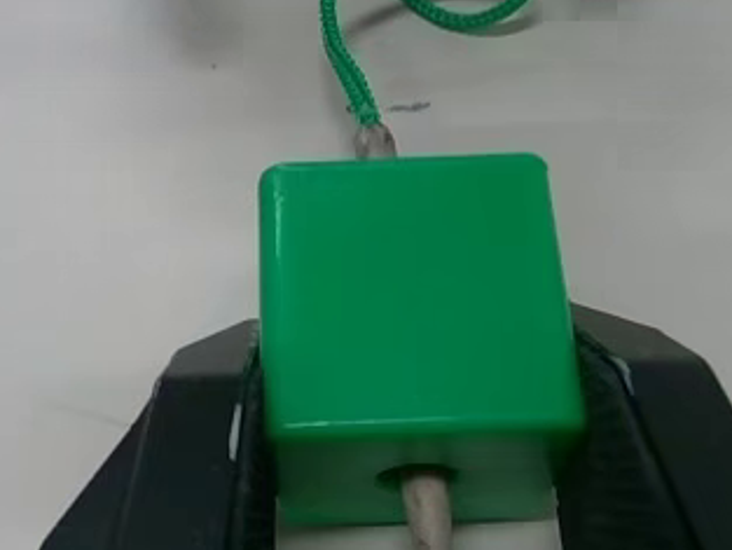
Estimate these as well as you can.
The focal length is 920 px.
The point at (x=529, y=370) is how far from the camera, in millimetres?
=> 81 mm
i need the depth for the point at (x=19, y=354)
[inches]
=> 4.2 in
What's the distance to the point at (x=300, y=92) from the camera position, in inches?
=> 4.9 in
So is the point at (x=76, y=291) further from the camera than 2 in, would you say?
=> yes
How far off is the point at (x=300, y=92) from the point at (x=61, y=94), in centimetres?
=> 3.3 cm
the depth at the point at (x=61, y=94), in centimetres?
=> 12.5 cm
